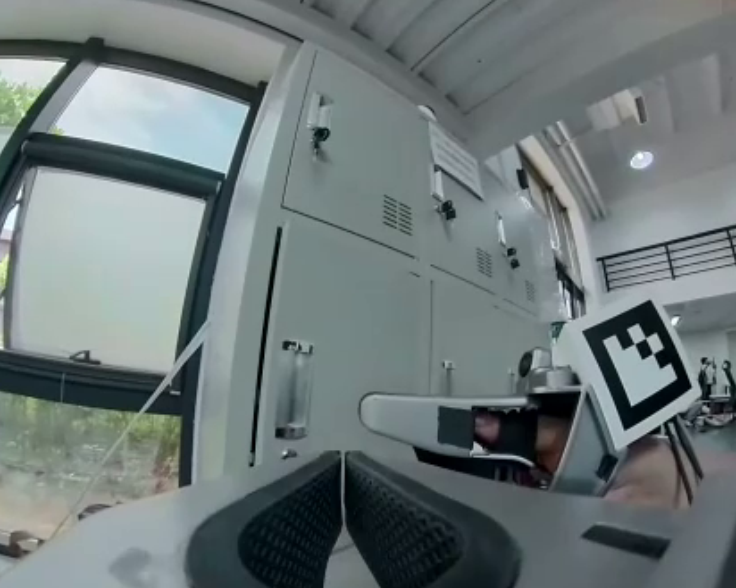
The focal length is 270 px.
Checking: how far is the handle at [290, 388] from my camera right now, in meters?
About 0.280 metres from the camera.

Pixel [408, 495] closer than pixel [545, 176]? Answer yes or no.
Yes

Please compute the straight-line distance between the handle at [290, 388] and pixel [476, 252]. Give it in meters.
Straight line: 0.530 metres.

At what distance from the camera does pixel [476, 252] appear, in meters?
I'd estimate 0.629 metres.

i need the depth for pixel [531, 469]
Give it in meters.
About 0.122 metres from the camera.

